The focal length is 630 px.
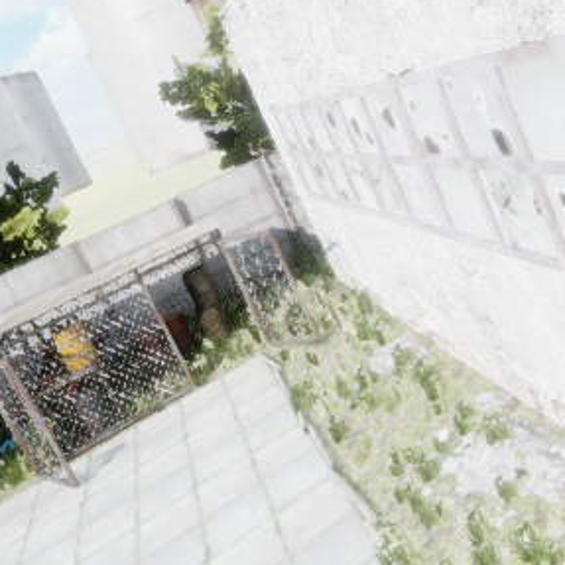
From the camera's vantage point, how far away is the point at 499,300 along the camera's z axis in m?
8.41

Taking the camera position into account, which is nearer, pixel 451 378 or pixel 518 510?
pixel 518 510

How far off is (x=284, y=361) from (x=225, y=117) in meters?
11.4

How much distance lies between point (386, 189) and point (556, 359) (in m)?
11.0

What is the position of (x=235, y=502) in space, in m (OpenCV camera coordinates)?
(-0.58, 3.28, 11.15)

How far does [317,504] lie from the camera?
999 centimetres

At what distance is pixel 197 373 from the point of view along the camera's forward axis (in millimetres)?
15845

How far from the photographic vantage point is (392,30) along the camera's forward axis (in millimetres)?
7241

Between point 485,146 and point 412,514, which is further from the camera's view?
point 485,146

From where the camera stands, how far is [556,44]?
465 centimetres

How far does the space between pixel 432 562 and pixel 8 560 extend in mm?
8313

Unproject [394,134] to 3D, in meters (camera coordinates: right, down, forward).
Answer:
(3.28, -4.32, 17.78)

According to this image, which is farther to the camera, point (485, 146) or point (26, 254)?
point (26, 254)

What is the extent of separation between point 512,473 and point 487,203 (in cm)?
347

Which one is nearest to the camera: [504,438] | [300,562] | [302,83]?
[504,438]

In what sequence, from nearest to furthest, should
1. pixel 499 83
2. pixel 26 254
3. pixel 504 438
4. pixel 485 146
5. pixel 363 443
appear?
1. pixel 499 83
2. pixel 504 438
3. pixel 363 443
4. pixel 485 146
5. pixel 26 254

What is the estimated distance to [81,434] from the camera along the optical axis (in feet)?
55.9

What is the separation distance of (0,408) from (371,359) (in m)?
7.73

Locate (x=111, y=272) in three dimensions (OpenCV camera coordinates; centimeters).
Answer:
(-387, -42, 1629)

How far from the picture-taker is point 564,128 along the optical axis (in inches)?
511

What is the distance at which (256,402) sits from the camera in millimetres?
13933

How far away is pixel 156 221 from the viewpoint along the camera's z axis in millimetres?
20448

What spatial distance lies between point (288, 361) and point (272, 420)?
2.25 metres
